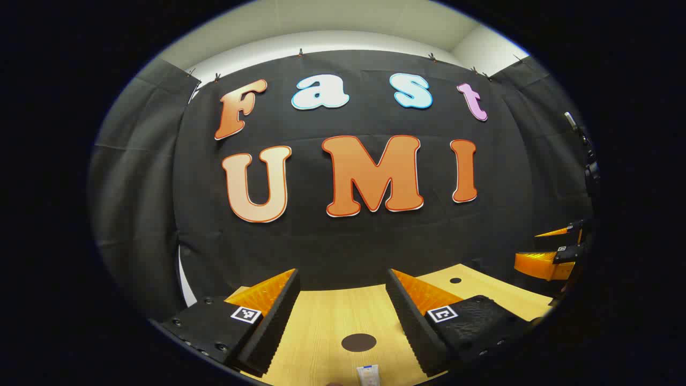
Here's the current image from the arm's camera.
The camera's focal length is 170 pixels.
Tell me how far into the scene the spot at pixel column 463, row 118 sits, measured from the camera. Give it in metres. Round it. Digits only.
0.60
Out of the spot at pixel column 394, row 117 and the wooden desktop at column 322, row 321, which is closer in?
wooden desktop at column 322, row 321
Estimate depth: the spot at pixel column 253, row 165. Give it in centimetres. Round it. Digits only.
65
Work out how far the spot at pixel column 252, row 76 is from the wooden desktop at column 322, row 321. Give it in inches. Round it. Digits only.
52
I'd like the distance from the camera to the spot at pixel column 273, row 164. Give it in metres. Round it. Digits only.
0.66
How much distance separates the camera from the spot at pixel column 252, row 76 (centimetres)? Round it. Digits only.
60
